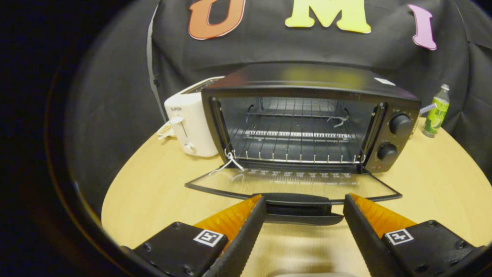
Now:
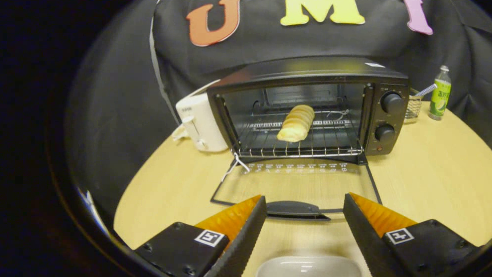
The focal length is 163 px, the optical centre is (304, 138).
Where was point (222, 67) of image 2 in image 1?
[217, 63]
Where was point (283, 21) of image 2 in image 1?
[287, 21]
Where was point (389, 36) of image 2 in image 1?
[392, 48]
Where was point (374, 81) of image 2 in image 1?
[386, 101]
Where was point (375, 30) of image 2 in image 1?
[379, 41]
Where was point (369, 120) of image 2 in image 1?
[374, 139]
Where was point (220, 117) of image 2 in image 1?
[214, 122]
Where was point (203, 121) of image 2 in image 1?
[194, 123]
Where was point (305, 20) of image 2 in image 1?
[310, 23]
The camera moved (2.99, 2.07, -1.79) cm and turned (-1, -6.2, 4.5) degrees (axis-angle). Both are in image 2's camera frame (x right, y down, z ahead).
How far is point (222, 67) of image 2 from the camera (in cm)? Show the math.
In image 1: (217, 63)
Lens distortion: too large to triangulate
Depth by eye ~ 55.2 cm
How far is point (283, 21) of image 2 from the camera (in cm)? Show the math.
In image 1: (287, 21)
Lens distortion: too large to triangulate
Depth by eye ~ 46.4 cm
